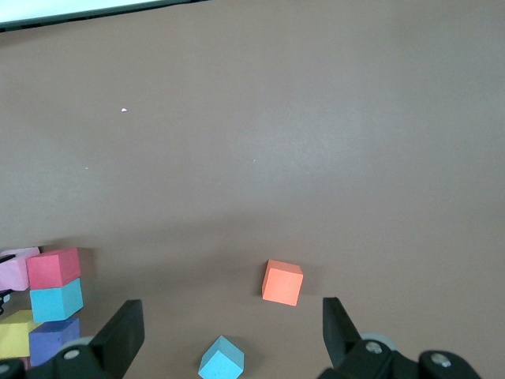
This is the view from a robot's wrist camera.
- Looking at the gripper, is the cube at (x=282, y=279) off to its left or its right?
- Right.
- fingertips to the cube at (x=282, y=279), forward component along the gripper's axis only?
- 36.8 cm.
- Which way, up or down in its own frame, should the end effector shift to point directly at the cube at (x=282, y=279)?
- Down.
